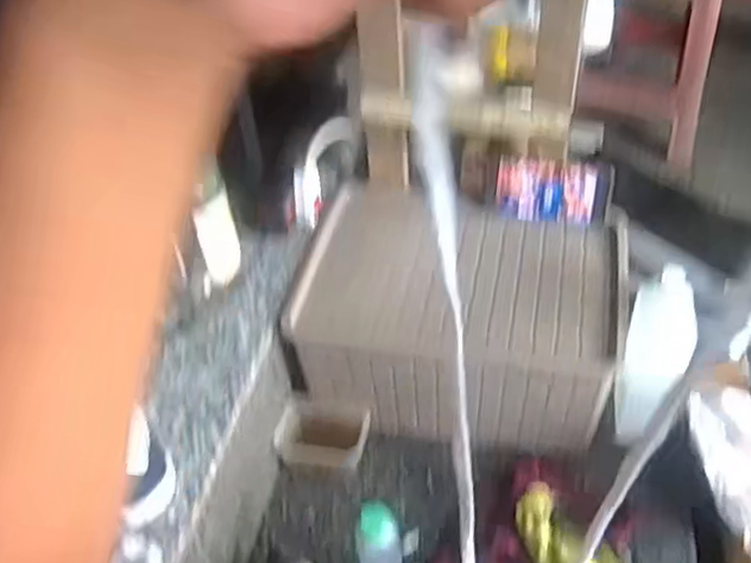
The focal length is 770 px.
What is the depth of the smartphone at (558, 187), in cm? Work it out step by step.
Edges: (493, 187), (609, 195)
Real size parallel to the image plane ≈ 15.1 cm
Size in pixels = sqrt((609 - 493)^2 + (195 - 187)^2) = 116 px
Depth = focal length * real size / size in pixels = 770 * 15.1 / 116 = 100.2 cm
